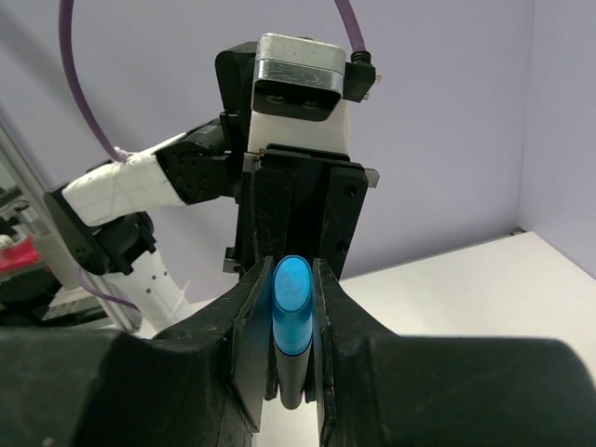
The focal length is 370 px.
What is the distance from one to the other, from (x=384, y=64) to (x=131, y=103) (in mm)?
477

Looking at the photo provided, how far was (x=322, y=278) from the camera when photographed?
0.386ft

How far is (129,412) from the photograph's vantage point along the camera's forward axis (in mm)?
34

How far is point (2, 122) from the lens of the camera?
2.118 ft

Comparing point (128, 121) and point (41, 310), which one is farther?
point (41, 310)

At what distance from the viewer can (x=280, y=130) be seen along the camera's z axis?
0.197 m

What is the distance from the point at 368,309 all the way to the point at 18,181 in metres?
0.727

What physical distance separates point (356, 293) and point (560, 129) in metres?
0.521

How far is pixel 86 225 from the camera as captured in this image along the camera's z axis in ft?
1.417

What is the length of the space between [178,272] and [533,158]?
85.3 cm

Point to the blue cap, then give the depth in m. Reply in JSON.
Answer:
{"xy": [291, 292], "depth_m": 0.127}

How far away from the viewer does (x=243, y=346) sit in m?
0.071

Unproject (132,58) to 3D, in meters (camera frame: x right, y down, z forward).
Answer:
(-0.300, -0.281, 0.625)

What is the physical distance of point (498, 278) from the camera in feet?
2.410

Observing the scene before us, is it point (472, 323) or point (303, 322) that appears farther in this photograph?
point (472, 323)

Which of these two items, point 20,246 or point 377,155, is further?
point 20,246

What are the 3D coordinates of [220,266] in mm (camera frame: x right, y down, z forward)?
(-206, 109, 874)

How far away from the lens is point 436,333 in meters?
0.666
